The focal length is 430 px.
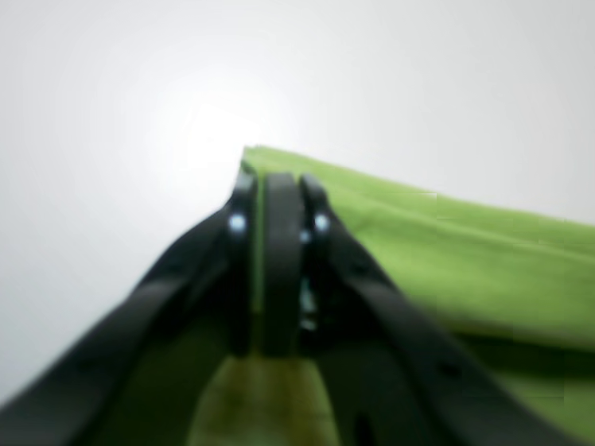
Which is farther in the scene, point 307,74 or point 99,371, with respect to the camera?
point 307,74

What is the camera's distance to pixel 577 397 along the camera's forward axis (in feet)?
0.503

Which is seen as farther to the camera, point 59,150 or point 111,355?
point 59,150

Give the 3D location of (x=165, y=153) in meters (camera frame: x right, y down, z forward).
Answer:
(-0.051, -0.027, 0.164)

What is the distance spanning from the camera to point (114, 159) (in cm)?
16.1

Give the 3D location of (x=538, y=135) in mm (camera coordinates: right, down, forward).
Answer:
(100, -37, 189)

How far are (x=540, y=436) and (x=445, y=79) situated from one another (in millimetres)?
167

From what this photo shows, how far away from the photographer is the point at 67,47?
0.174 m

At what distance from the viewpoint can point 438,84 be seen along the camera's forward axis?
0.190 m

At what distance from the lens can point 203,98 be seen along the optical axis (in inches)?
6.85

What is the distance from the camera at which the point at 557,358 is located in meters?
0.155

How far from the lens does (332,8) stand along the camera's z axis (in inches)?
7.73

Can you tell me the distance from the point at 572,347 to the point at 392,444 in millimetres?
119

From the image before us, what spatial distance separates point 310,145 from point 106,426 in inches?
5.39

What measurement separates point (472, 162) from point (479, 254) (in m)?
0.043

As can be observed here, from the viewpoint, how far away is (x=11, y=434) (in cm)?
4.7

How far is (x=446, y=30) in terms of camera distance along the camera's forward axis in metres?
0.200

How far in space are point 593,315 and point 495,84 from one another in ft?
0.332

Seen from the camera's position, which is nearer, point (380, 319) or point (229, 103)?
point (380, 319)

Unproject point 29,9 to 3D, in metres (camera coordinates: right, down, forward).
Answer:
(-0.114, -0.091, 0.177)

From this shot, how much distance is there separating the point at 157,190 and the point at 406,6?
140 mm
